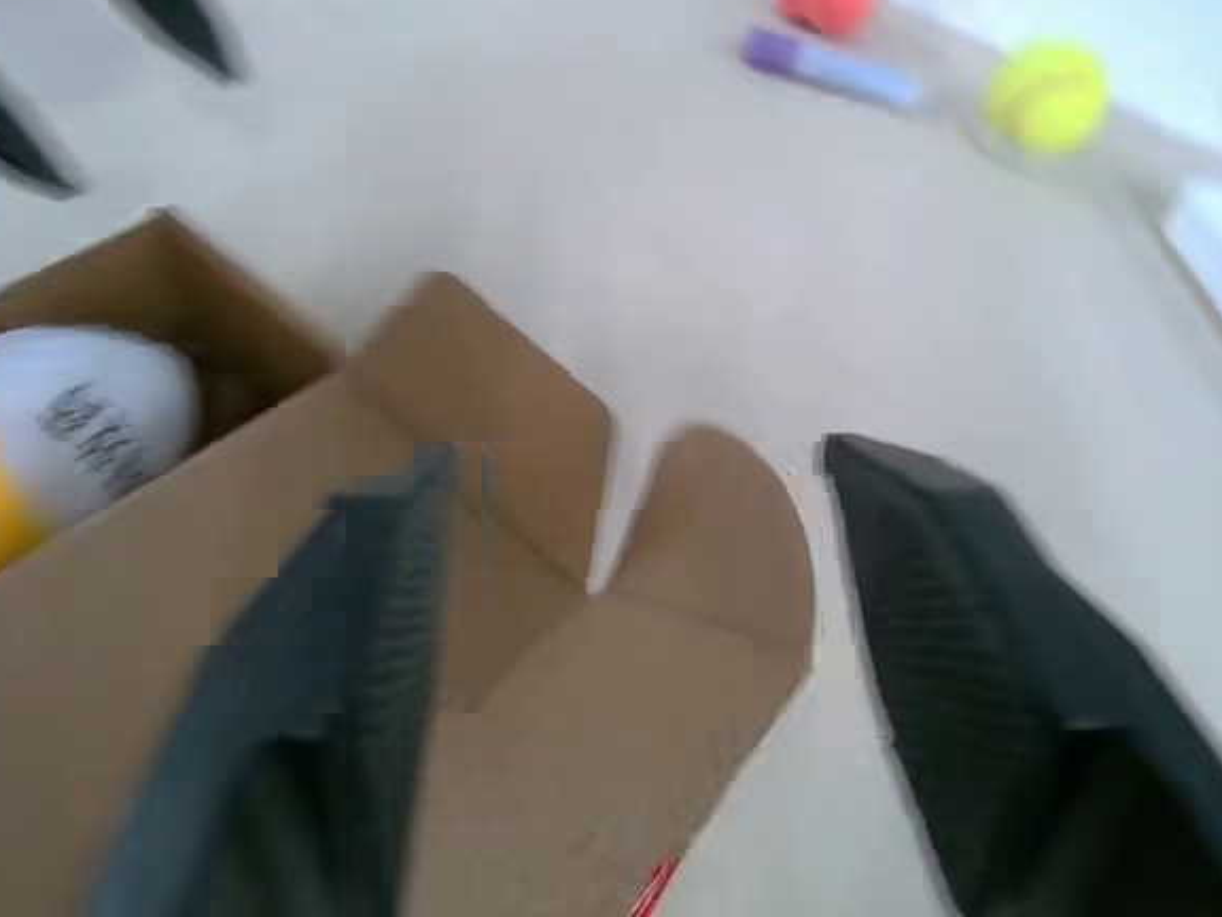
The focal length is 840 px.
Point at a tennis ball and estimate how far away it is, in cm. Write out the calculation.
Position in the image: (1049, 94)
Edge pixels: (999, 71), (1101, 122)
Apparent span = √((1101 - 999)² + (122 - 71)²) = 114 px
Physical span ≈ 6.6 cm
Depth = focal length · physical span / apparent span = 840 · 6.6 / 114 = 48.6 cm
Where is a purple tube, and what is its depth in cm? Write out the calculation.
Position in the image: (771, 52)
Edge pixels: (742, 43), (926, 95)
Apparent span = √((926 - 742)² + (95 - 43)²) = 191 px
Physical span ≈ 11.6 cm
Depth = focal length · physical span / apparent span = 840 · 11.6 / 191 = 51.0 cm
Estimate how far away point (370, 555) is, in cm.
7.2
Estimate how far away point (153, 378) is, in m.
0.206
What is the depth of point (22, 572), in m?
0.166
